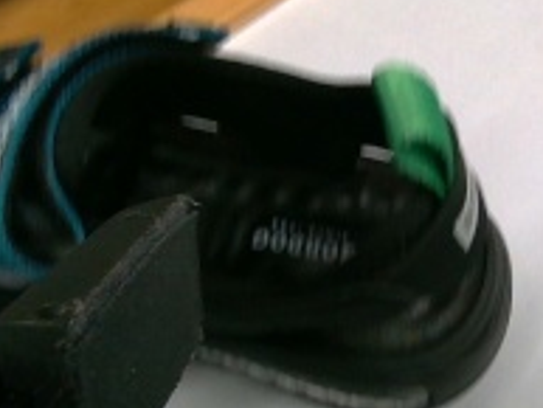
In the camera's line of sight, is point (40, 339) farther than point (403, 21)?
No

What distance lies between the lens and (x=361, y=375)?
155mm

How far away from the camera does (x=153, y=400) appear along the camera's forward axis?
85mm

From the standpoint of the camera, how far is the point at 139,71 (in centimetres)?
15.3

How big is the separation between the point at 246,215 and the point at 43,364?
0.338ft

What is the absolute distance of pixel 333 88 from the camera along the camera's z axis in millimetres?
145

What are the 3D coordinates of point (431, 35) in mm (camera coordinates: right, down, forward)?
(66, -70, 243)

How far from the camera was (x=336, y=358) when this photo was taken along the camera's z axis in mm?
155

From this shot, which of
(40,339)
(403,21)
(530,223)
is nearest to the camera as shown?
(40,339)

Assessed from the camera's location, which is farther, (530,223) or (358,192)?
(530,223)

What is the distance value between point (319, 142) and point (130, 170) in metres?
0.050

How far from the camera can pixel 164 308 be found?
0.088 metres

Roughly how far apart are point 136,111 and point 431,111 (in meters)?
0.085

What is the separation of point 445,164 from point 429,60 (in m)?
0.143

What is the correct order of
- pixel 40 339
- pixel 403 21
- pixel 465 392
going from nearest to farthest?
pixel 40 339 < pixel 465 392 < pixel 403 21

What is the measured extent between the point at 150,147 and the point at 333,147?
0.161ft

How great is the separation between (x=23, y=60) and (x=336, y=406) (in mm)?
124

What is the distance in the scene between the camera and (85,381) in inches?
2.75

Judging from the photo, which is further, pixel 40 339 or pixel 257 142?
pixel 257 142

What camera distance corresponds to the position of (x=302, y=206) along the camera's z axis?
16.8cm

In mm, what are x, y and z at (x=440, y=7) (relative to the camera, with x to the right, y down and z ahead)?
(72, -84, 251)

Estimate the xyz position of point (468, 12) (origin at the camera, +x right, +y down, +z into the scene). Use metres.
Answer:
(0.084, -0.082, 0.248)

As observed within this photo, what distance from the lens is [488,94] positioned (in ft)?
0.741
